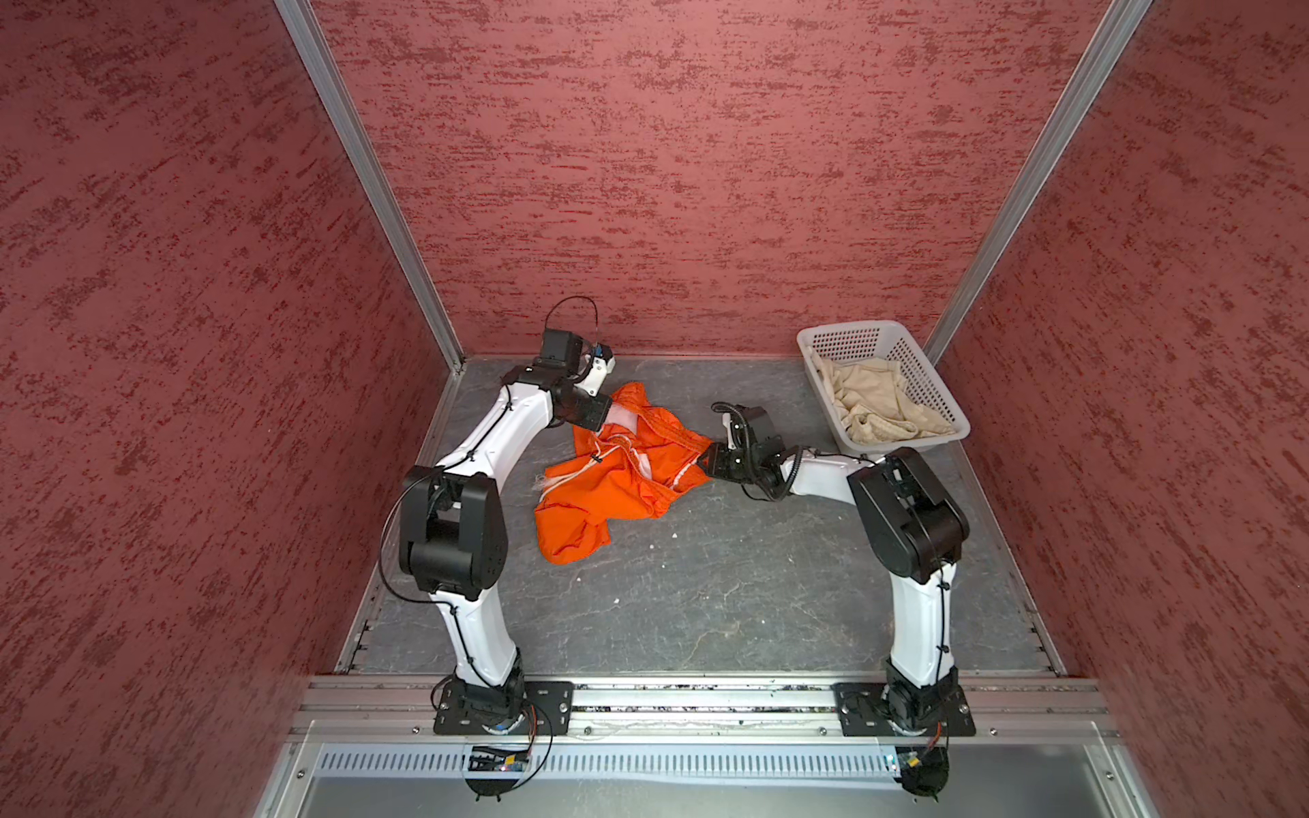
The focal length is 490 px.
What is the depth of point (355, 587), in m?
0.892
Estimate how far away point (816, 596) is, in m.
0.869
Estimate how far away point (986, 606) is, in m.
0.863
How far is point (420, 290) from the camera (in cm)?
107.6
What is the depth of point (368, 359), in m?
0.926
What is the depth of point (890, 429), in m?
0.965
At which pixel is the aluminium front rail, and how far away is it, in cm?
(603, 705), 76.6 cm
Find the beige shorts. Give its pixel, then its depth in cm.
(869, 398), 110.9 cm
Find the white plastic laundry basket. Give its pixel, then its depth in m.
(878, 391), 1.112 m
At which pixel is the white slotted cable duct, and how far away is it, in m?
(334, 762), 0.711 m
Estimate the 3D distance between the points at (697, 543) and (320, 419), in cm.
67.4
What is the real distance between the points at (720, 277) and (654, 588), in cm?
65.4
